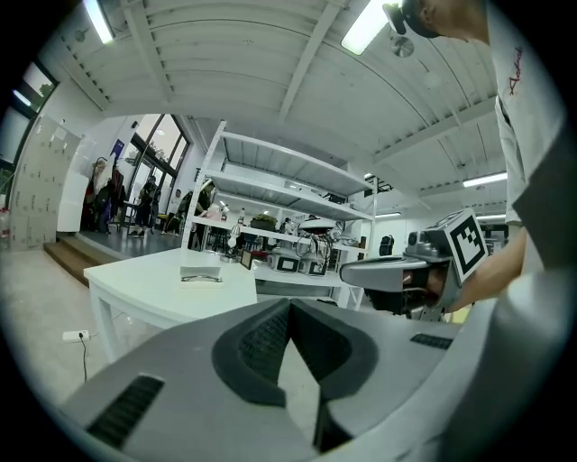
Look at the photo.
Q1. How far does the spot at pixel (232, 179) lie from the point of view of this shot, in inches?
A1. Roughly 41.8 in

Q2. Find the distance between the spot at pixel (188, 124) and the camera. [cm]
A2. Roughly 385.7 cm

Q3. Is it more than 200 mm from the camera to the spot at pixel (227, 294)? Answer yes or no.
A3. Yes

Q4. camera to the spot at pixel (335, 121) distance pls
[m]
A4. Roughly 1.726 m

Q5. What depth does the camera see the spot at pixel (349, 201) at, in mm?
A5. Roughly 2080 mm

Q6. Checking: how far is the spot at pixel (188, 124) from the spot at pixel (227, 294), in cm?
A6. Roughly 668.4 cm

